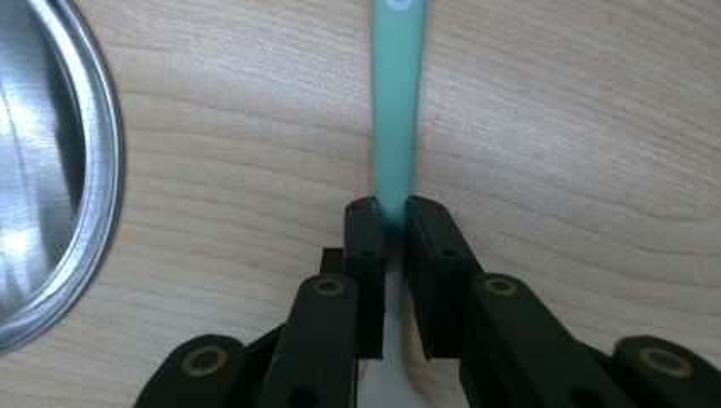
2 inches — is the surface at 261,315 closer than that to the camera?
no
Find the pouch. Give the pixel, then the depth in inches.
I can't spot any pouch.
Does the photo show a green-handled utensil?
yes
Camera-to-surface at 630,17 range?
3.9 inches
